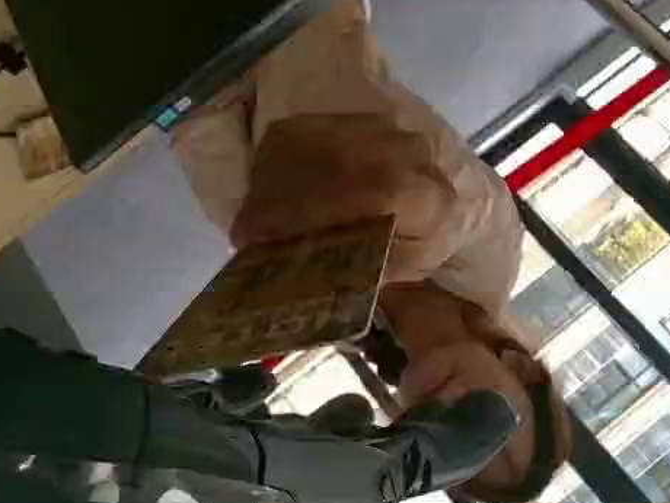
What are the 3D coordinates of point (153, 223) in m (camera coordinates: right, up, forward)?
(-0.616, 0.094, 2.153)

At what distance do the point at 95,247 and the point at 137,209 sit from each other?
7.19 inches

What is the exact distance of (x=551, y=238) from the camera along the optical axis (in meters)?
3.601

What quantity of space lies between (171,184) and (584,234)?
256.0 cm

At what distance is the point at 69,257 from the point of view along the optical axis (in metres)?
1.984

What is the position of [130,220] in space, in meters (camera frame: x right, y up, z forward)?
(-0.661, 0.099, 2.046)

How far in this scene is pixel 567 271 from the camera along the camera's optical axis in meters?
3.557

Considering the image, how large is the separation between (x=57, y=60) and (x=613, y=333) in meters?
3.555

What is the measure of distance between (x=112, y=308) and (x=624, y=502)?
2.484 m

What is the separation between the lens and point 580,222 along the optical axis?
3681 mm

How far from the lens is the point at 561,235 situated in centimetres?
360.7

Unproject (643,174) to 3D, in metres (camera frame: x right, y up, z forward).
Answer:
(1.775, 0.445, 3.587)

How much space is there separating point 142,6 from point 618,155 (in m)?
3.801

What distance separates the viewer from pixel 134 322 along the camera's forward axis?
2.581m

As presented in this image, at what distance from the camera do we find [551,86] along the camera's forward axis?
13.936 ft

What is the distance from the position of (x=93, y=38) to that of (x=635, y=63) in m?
4.539

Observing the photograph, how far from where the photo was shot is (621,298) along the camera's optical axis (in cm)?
343.3

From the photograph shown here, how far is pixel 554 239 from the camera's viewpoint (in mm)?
3592
